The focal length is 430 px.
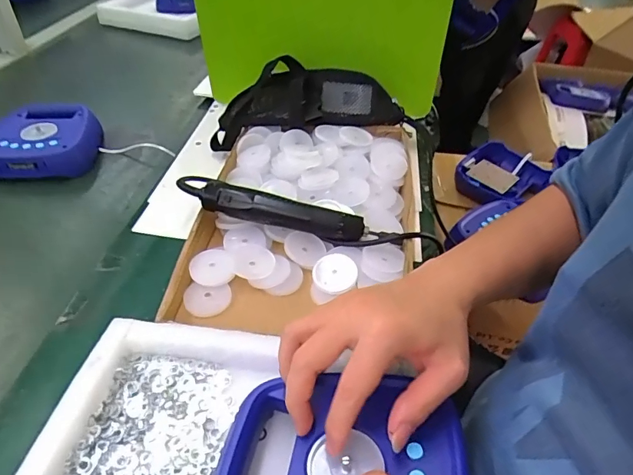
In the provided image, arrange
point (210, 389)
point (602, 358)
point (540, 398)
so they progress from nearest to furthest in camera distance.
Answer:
point (602, 358) < point (540, 398) < point (210, 389)

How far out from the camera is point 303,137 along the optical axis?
65.5 cm

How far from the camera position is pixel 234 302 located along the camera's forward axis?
47.8 cm

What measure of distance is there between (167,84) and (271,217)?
84.1 centimetres

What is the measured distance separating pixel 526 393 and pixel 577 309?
0.08m

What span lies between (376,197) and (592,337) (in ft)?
1.16

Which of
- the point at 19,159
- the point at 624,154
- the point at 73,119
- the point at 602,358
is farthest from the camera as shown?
the point at 73,119

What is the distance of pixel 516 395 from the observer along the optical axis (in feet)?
1.04

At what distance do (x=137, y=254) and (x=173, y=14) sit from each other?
0.83 m

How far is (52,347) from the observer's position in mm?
428

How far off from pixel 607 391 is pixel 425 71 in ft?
1.88

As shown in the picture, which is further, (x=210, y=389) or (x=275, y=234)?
(x=275, y=234)

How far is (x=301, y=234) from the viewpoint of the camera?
52.8 cm

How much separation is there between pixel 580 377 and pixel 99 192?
62.0 cm

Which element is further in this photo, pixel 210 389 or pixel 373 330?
pixel 210 389

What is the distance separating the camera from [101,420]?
35.8 centimetres

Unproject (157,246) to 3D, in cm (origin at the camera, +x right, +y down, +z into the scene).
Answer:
(-20.1, 1.1, 54.8)

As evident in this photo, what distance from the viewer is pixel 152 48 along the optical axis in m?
1.06

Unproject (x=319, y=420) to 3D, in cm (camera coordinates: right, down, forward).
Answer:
(0.3, 13.5, 31.9)

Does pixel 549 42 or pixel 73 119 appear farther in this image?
pixel 549 42

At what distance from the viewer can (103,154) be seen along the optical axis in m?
0.69

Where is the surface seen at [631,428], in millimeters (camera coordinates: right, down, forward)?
(162, 98, 223)

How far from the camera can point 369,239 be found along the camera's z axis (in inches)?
20.72
